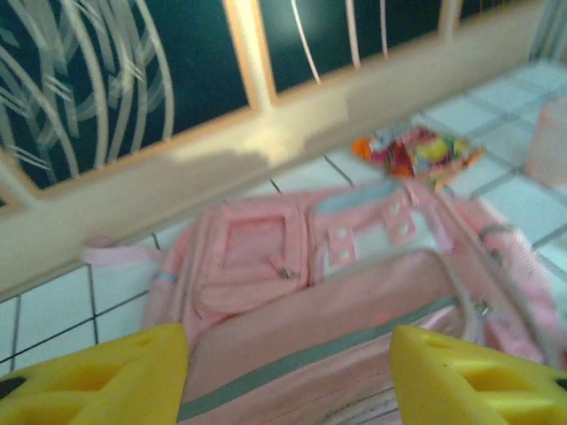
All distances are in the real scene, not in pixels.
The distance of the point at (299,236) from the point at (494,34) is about 57.9 cm.
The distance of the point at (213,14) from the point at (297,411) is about 43.6 cm.
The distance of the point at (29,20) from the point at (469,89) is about 69.2 cm.
